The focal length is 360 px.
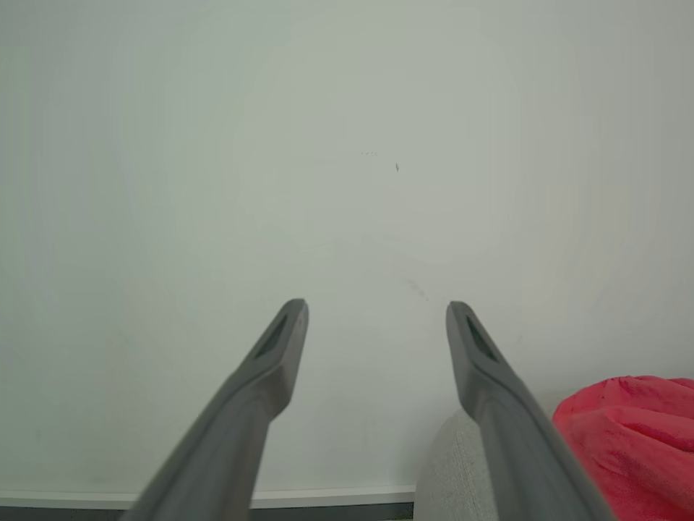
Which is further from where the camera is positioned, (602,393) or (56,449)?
(56,449)

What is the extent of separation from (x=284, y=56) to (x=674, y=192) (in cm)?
53.5

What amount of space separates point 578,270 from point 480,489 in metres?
0.332

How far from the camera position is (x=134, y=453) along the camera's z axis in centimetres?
59.1

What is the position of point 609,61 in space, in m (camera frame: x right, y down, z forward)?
(0.321, -0.244, 0.397)

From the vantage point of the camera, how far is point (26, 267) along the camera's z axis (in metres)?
0.499

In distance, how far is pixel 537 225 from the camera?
456 mm

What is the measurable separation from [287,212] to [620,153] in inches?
17.30

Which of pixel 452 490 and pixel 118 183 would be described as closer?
pixel 452 490

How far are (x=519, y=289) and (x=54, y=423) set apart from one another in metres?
0.737

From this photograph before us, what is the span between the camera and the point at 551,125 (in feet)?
1.378

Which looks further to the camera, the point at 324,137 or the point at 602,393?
the point at 324,137

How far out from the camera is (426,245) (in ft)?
1.537

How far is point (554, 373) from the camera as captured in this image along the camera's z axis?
52.2cm

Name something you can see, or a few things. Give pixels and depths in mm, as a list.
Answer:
- plain wall (383, 144): 434 mm

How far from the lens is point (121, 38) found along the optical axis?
0.415 meters

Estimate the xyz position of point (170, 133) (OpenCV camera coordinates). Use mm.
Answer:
(-210, -152, 441)

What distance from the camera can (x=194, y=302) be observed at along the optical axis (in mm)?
504
